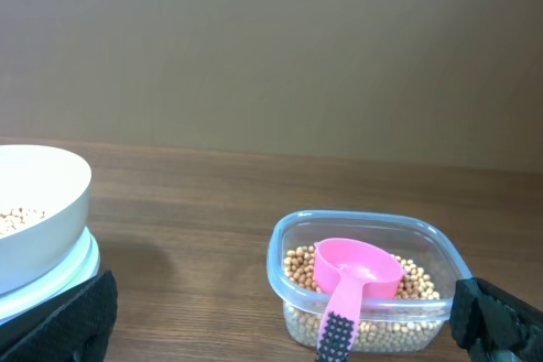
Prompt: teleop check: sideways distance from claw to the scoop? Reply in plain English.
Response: Maybe 72 millimetres to the right.

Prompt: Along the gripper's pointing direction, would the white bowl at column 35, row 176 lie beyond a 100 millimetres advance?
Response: Yes

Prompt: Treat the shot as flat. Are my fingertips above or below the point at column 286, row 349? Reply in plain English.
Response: In the shot, the fingertips are above the point at column 286, row 349.

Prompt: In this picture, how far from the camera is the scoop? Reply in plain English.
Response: Estimated at 314 millimetres.

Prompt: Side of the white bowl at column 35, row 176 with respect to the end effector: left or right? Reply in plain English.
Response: Left, as far as I can tell.

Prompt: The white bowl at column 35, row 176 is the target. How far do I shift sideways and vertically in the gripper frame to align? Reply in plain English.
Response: The gripper should go 256 millimetres to the left and 87 millimetres down.

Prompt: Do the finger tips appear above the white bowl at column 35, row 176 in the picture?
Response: No.

